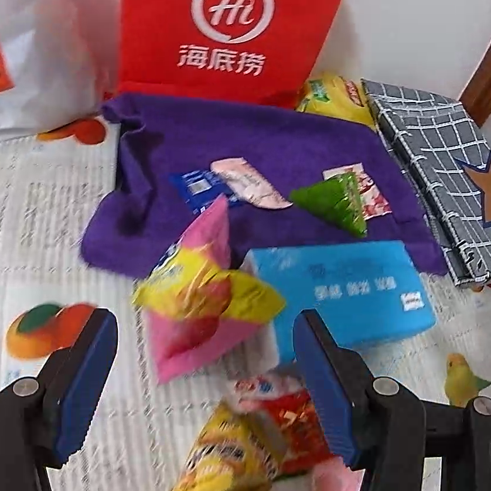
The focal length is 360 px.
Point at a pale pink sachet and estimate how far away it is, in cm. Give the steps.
Position in the image: (247, 181)
Endpoints: (222, 159), (273, 209)
Size in pixels = sqrt((273 - 222)**2 + (209 - 159)**2) = 71 px
Actual size ~ 7.3 cm
Distance = focal length * actual size / size in pixels = 360 * 7.3 / 71 = 37.0 cm
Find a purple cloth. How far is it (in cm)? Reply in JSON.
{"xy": [259, 146], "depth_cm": 41.8}
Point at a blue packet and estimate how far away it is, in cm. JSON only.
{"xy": [191, 187], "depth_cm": 33.4}
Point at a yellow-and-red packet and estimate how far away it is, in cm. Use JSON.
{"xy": [247, 450], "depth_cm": 18.0}
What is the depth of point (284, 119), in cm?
42.7
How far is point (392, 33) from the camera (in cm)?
46.7
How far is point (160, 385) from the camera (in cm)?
23.8
